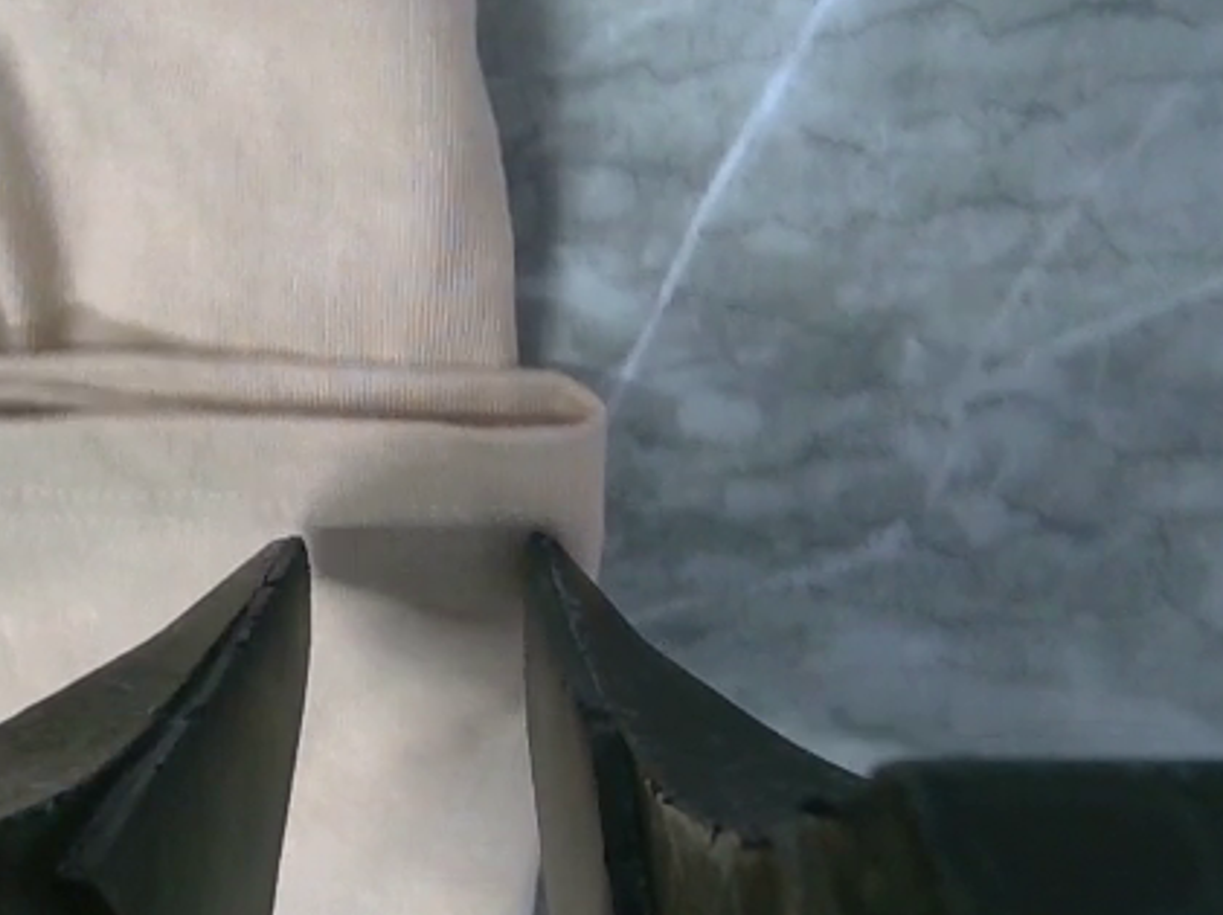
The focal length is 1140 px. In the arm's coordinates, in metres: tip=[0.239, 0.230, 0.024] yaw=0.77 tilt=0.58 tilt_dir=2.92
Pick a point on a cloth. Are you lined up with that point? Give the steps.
Cloth: at (7, 216)
Spot straight below the gripper: (422, 559)
Error right in the picture ≈ -0.052 m
Error up in the picture ≈ 0.044 m
Picture right, in the arm's axes = (cos(yaw), sin(yaw)) = (cos(0.77), sin(0.77)) = (0.718, 0.696)
Picture up, in the arm's axes = (-sin(yaw), cos(yaw)) = (-0.696, 0.718)
Move = error right * picture right + error up * picture up = -0.052 * (0.718, 0.696) + 0.044 * (-0.696, 0.718) = (-0.068, -0.005) m
Target = tip + move = (0.239, 0.230) + (-0.068, -0.005) = (0.171, 0.225) m
Length of the move = sqrt((-0.068)^2 + (-0.005)^2) = 0.068 m
Lined up (within 0.02 m)? 0.068 >= 0.02, so no
